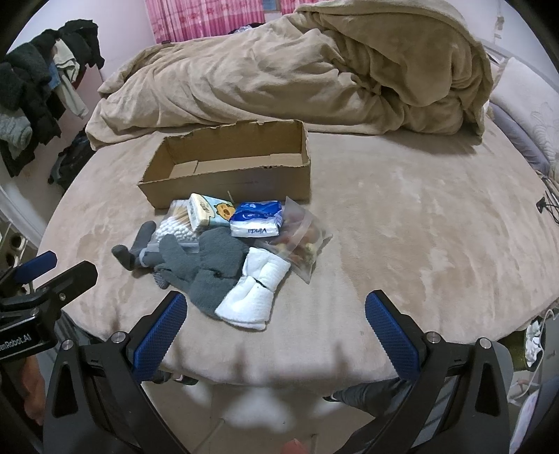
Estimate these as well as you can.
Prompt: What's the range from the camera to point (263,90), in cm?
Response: Approx. 36.9 cm

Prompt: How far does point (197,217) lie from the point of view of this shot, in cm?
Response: Approx. 23.1 cm

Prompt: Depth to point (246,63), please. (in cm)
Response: Approx. 36.0 cm

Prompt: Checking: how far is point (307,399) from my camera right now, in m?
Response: Approx. 0.514 m

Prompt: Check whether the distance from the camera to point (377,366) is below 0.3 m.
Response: Yes

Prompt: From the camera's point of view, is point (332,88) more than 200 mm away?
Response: Yes

